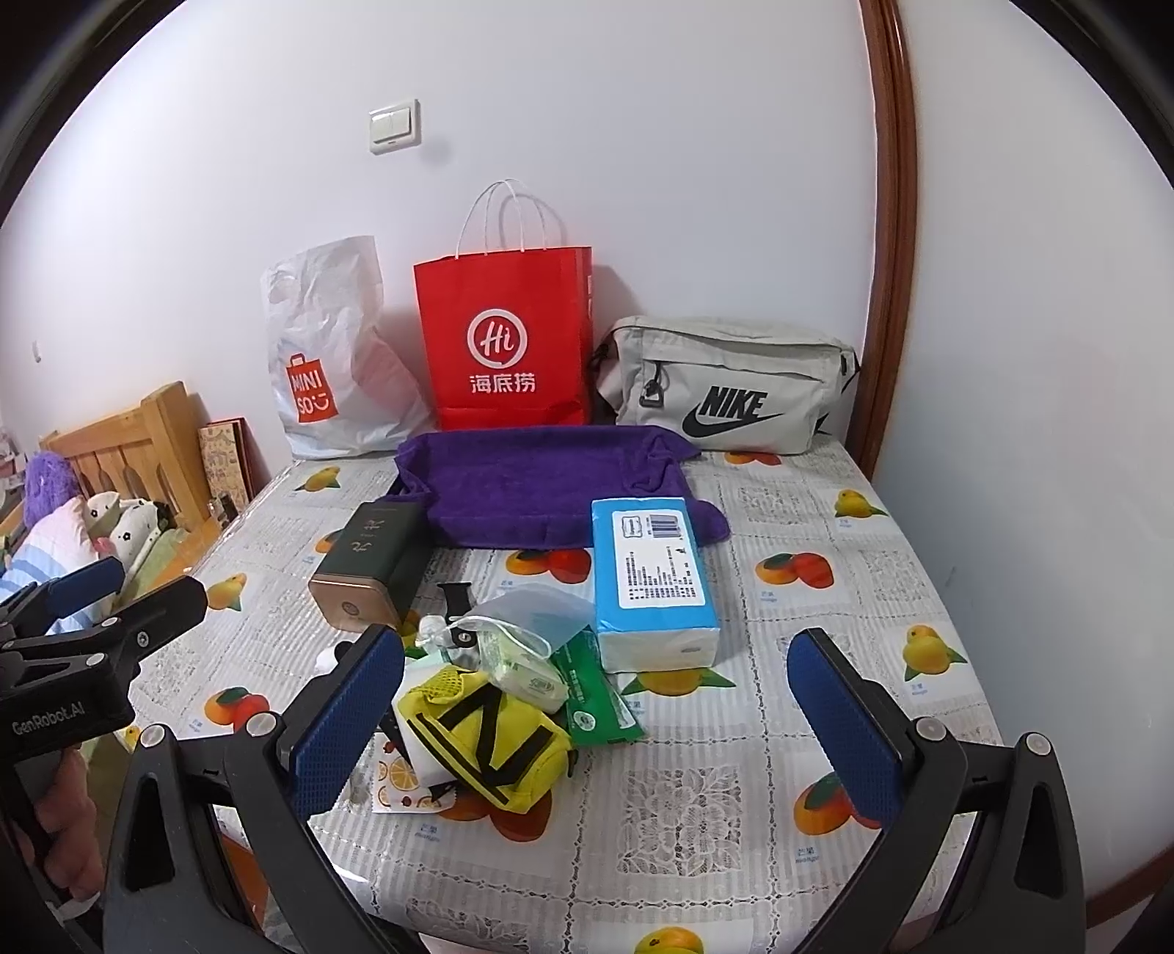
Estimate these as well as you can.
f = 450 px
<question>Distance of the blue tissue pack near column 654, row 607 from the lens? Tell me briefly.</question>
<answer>31.9 cm from the camera.</answer>
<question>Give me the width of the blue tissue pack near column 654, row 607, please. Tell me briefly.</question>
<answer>About 8.7 cm.</answer>
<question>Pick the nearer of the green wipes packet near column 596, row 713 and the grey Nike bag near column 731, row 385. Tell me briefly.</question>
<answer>Looks like the green wipes packet.</answer>
